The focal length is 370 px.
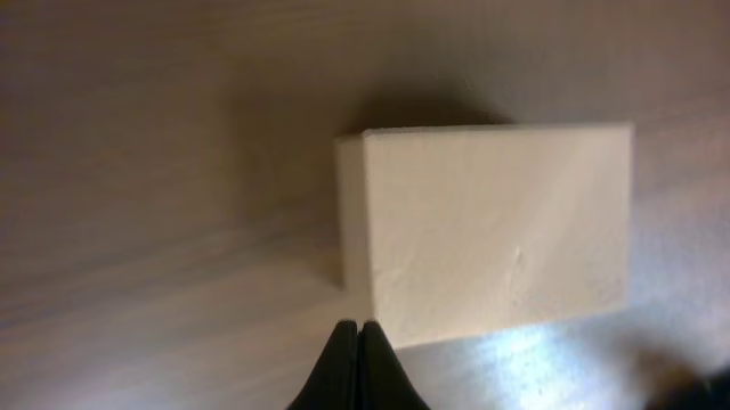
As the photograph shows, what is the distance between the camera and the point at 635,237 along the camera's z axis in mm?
399

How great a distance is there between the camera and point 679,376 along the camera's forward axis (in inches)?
17.22

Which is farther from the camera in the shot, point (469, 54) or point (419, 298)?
point (469, 54)

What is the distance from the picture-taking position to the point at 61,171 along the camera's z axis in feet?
0.867

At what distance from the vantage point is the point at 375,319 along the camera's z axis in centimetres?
22.6

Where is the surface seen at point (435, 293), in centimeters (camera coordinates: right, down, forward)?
(4.3, 5.5, 23.2)

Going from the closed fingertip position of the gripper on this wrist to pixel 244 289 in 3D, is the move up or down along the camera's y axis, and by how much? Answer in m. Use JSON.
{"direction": "down", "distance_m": 0.035}

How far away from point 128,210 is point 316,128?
15.7cm

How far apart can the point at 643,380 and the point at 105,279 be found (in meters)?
0.560

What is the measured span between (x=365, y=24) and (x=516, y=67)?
147mm

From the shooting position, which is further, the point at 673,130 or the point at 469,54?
the point at 673,130

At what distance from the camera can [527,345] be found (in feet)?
1.245

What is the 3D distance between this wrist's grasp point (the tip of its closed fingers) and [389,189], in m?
0.133

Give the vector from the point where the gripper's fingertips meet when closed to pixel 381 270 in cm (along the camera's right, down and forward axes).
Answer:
(1.0, 0.5, 12.8)

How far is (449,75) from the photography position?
0.329m

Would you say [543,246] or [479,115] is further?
[479,115]

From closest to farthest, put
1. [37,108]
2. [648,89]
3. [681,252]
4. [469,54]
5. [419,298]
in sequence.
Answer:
[419,298] < [37,108] < [469,54] < [648,89] < [681,252]

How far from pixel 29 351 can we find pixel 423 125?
0.353 m

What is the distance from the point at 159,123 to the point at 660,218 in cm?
50.4

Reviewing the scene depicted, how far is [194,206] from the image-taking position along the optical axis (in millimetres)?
288

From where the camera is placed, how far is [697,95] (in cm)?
39.9

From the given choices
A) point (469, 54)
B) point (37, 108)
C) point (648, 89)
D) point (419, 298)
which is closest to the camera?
point (419, 298)

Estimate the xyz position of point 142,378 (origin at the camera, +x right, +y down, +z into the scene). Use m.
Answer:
(-0.179, 0.137, 0.291)

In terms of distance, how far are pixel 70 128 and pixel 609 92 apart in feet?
1.559

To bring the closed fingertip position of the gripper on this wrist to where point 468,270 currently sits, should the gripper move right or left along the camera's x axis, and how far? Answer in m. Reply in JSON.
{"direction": "right", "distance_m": 0.066}

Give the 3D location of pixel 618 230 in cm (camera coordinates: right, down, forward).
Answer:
(18.1, 1.8, 26.4)

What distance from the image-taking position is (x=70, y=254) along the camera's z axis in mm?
271
